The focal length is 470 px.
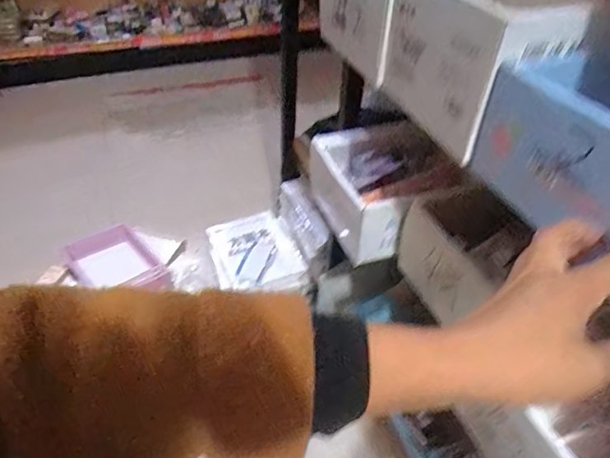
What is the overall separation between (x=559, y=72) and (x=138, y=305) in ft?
1.251

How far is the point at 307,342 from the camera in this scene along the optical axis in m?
0.242

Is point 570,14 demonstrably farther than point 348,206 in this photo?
No

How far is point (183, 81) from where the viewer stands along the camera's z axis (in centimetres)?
210.8

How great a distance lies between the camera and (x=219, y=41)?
7.076 feet

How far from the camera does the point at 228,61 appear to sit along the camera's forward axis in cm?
215.1

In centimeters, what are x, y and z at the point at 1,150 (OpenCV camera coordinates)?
(-119.5, -30.4, 183.3)

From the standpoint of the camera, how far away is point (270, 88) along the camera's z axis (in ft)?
7.110

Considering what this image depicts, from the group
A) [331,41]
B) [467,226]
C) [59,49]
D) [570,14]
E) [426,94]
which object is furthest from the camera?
[59,49]

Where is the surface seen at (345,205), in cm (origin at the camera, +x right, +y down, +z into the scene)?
(6.8, -3.7, 79.7)

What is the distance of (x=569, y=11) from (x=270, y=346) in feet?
1.151

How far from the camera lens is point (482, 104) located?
0.418 m

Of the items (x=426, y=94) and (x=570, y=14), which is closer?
(x=570, y=14)

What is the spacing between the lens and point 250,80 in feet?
7.075

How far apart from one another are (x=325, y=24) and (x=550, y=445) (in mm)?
633

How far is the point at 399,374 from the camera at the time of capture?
24.5cm

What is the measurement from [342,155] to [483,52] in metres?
0.345

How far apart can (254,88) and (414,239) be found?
170.0 cm

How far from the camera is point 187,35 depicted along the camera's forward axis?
6.838 ft

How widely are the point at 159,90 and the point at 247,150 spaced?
1.716 feet

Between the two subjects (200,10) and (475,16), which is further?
(200,10)

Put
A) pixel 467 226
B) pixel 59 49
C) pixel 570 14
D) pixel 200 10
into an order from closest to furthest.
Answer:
pixel 570 14 → pixel 467 226 → pixel 59 49 → pixel 200 10

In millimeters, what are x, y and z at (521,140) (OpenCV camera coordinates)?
(172, -69, 388)
